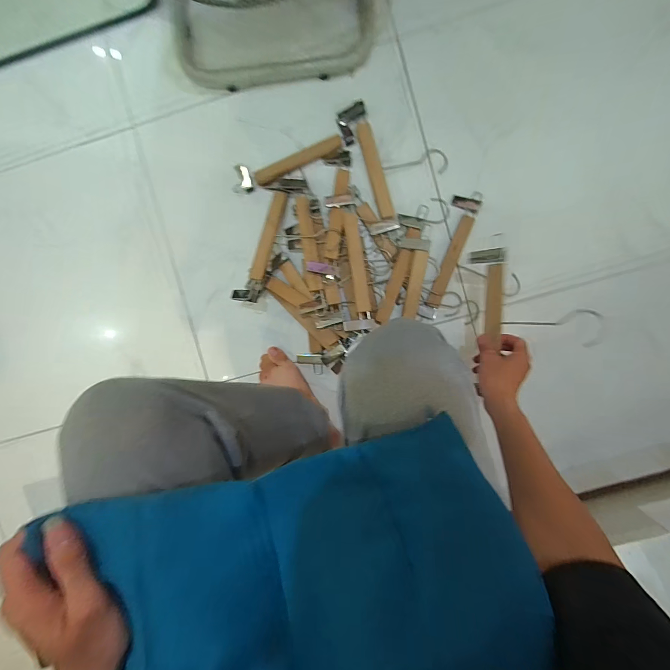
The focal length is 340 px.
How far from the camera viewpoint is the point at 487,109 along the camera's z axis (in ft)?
2.301

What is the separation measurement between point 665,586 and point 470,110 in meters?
0.845

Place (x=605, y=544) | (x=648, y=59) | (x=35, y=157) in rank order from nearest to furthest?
(x=605, y=544) < (x=648, y=59) < (x=35, y=157)

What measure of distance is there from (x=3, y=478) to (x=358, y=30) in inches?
51.95

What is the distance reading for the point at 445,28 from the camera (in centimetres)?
70.5

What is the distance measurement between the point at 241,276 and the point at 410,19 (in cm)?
65.4

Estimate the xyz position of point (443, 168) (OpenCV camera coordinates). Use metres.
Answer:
(0.230, -0.353, 0.714)

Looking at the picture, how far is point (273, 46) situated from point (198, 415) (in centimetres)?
78.0

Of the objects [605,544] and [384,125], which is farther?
[384,125]

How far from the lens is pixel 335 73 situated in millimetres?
701

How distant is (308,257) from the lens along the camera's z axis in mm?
681

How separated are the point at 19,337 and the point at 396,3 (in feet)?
3.761

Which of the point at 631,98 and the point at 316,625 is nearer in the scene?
the point at 316,625

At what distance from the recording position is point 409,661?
0.260 meters

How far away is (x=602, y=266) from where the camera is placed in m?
0.699

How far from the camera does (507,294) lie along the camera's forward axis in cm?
71.3

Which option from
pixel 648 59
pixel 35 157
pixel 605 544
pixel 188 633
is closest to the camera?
pixel 188 633

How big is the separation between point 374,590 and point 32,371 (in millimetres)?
966

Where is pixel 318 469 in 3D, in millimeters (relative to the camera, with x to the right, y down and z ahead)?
(-13, 109, 272)

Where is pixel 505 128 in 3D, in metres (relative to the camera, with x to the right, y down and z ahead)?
(0.357, -0.431, 0.704)

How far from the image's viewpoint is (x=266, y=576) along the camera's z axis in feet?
0.888

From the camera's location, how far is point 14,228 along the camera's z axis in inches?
30.07

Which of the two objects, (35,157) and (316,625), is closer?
(316,625)
